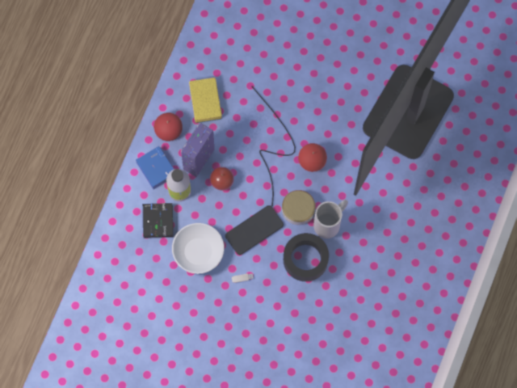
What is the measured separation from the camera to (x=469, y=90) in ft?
14.400

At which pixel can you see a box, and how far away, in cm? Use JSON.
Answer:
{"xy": [157, 220], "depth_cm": 426.2}

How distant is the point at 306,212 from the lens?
4.261 m

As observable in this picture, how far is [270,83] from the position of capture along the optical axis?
4.392 metres

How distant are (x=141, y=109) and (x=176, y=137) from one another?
0.796 metres

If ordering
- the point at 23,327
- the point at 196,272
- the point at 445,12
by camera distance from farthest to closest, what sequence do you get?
1. the point at 23,327
2. the point at 196,272
3. the point at 445,12

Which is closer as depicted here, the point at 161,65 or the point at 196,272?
the point at 196,272

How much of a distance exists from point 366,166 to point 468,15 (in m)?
0.660

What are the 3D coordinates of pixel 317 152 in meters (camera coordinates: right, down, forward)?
(0.150, -0.105, 4.272)

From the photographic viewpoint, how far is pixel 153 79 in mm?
5113

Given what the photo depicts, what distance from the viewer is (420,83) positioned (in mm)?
4097

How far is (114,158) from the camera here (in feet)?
16.548

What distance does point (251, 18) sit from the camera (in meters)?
4.442

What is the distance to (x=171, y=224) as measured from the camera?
13.974ft

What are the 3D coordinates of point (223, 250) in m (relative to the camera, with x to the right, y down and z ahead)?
(-0.088, 0.142, 4.229)

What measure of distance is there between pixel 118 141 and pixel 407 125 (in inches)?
42.11

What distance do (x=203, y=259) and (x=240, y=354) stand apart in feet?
0.846

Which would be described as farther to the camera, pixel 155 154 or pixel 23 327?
pixel 23 327
